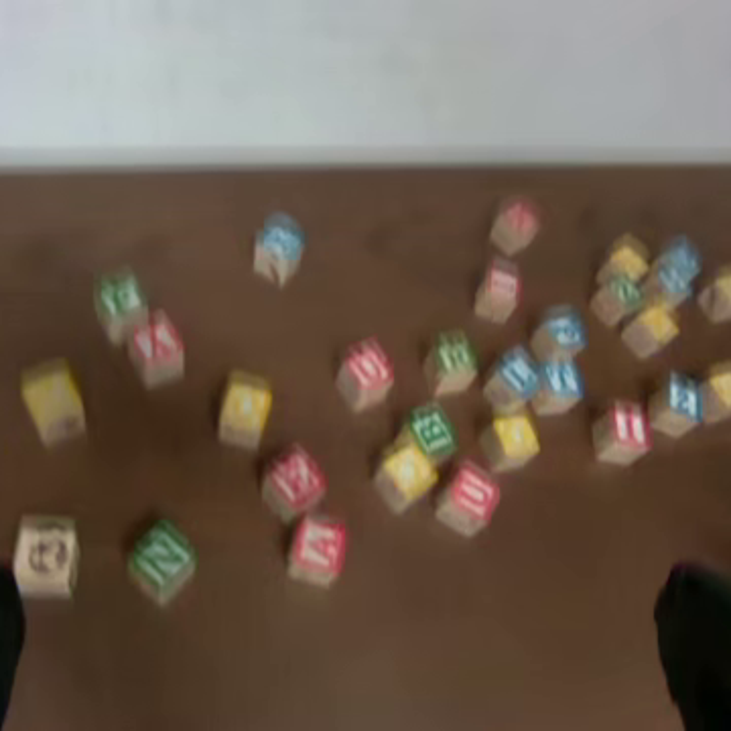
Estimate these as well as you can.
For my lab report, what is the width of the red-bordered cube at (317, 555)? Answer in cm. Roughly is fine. About 3 cm.
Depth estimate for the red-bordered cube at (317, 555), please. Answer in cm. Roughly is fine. The depth is 41 cm.
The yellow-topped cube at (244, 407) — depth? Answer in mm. It's 453 mm away.
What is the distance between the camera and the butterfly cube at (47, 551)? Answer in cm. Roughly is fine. The depth is 38 cm.
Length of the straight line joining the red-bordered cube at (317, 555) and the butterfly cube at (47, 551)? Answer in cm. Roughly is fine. Somewhere around 16 cm.
